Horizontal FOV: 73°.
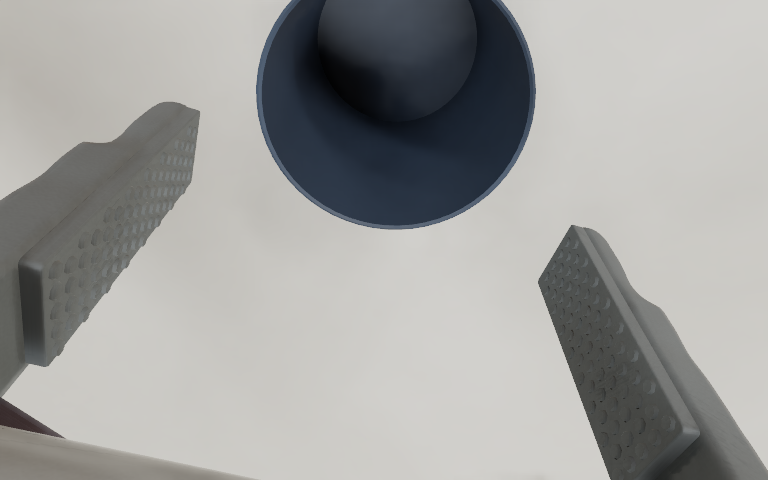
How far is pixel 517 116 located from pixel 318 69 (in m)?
0.126

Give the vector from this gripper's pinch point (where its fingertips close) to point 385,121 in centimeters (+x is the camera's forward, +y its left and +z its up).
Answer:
(15.7, -0.1, 5.9)

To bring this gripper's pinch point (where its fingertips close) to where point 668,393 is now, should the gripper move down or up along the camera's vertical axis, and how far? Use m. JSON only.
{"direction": "down", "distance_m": 0.038}

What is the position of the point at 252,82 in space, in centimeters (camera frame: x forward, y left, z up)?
(30.3, 7.7, 9.2)

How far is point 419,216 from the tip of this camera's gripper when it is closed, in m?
0.072

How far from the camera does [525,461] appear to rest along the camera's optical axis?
0.485m

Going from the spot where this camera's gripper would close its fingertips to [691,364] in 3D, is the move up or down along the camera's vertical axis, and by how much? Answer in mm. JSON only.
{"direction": "down", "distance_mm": 35}

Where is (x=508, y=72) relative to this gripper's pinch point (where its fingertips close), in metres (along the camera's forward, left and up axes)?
(0.066, -0.051, 0.058)

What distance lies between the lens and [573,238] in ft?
0.474

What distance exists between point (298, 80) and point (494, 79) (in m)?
0.090

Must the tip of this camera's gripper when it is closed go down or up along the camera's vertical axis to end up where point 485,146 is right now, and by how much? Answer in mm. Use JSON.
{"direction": "up", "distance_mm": 30}

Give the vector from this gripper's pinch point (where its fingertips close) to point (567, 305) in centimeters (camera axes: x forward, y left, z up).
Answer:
(-1.0, -4.8, -2.7)

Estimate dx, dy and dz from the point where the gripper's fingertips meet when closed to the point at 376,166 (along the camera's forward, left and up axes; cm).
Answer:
(10.9, 0.4, 2.6)

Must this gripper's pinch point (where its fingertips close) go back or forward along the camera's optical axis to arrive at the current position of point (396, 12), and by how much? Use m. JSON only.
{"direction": "forward", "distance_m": 0.127}

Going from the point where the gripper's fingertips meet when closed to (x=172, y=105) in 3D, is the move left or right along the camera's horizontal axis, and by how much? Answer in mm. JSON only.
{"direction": "left", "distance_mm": 52}

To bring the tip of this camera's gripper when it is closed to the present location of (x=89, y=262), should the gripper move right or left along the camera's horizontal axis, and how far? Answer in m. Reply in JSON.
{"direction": "left", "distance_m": 0.050}

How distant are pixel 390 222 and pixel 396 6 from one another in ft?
0.419

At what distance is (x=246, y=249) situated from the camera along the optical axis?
36.6 cm

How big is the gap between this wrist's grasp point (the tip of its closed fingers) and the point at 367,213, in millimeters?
73

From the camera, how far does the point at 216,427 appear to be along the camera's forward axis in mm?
471
